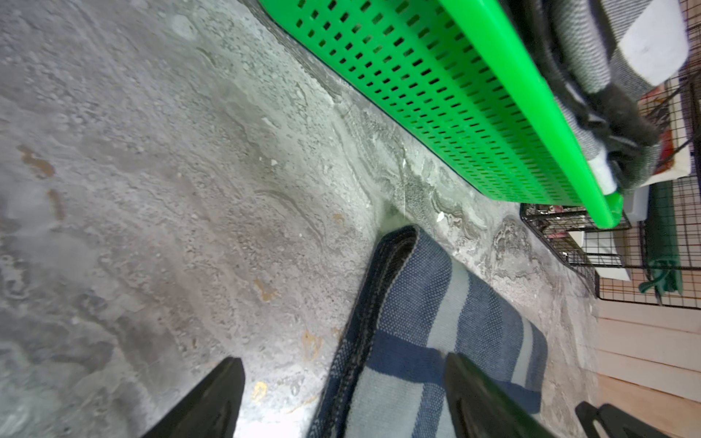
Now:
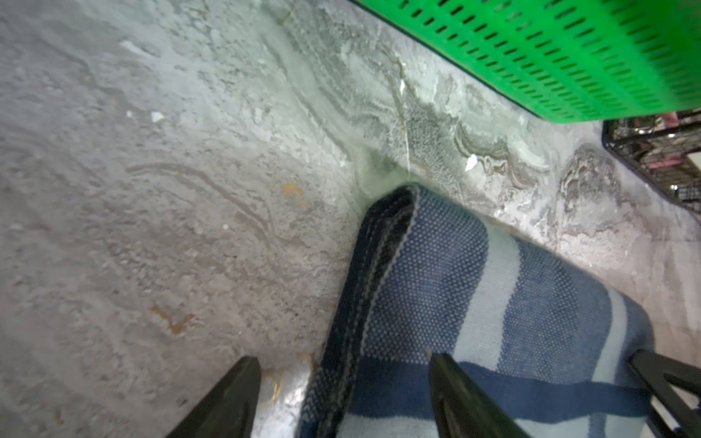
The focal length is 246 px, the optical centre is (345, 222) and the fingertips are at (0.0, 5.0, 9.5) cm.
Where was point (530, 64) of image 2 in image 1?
[473, 160]
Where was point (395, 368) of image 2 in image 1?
[395, 341]
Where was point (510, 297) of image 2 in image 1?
[462, 308]
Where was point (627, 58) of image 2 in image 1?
[524, 174]
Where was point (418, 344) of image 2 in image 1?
[408, 328]
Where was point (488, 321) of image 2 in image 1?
[449, 321]
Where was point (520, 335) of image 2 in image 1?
[467, 336]
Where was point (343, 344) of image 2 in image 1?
[360, 324]
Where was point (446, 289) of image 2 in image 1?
[426, 295]
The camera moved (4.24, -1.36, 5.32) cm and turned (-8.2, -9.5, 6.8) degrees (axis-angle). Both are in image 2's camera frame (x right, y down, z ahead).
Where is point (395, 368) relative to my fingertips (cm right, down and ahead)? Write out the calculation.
Match in image 1: (395, 341)
Lens distortion: small
Corrected for the turn = (395, 341) rotated by (8.2, 9.5, -6.8) degrees = (447, 296)
Disparity in y = 296 - 368 = -72 px
Pixels from centre = 296 - 222 = 74 px
Depth = (focal length * move down - pixels from centre * move ahead) / disparity = (246 * (-1.36) - 74 * 5.32) / (-72) = (-334.56 - 393.68) / (-72) = -728.24 / (-72) = 10.1 cm
Right of the camera ~ 2.1 cm
Down from the camera ~ 5.6 cm
Offset = (right, down, depth) - fingertips = (2.1, 5.6, 10.1) - (0.0, 5.0, 9.5) = (2.1, 0.6, 0.6) cm
Between the fingers? maybe
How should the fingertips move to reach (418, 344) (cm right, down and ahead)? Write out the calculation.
Match in image 1: (408, 328)
Lens distortion: small
Corrected for the turn = (408, 328) rotated by (8.2, 9.5, -6.8) degrees = (460, 283)
Disparity in y = 283 - 344 = -61 px
Pixels from centre = 283 - 222 = 61 px
Depth = (focal length * move down - pixels from centre * move ahead) / disparity = (246 * (-1.36) - 61 * 5.32) / (-61) = (-334.56 - 324.52) / (-61) = -659.08 / (-61) = 10.8 cm
Right of the camera ~ 3.2 cm
Down from the camera ~ 5.0 cm
Offset = (right, down, depth) - fingertips = (3.2, 5.0, 10.8) - (0.0, 5.0, 9.5) = (3.2, 0.0, 1.3) cm
Between the fingers? maybe
